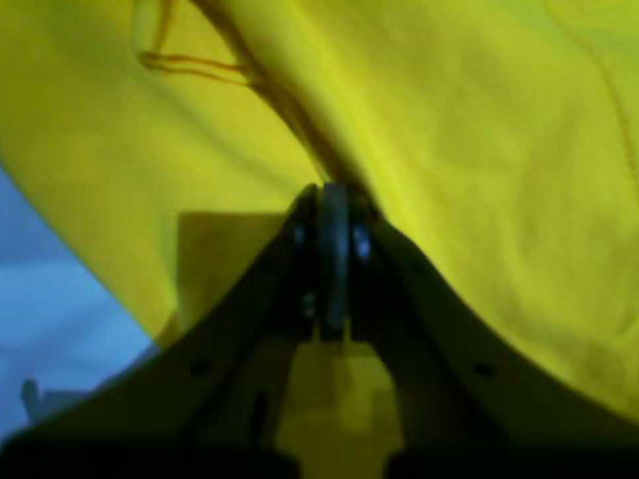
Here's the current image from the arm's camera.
Query: Find the real distance, not the image one, between the spot at pixel x=239, y=326 and the spot at pixel x=369, y=244.
(1) 40 mm
(2) 56 mm
(3) 20 mm
(4) 28 mm
Result: 1
Query: Give me the range from the camera to the spot at pixel x=54, y=373.
(1) 87 mm
(2) 123 mm
Result: 2
Query: Distance from the spot at pixel x=504, y=352 to the spot at pixel x=318, y=200?
(1) 59 mm
(2) 37 mm
(3) 95 mm
Result: 1
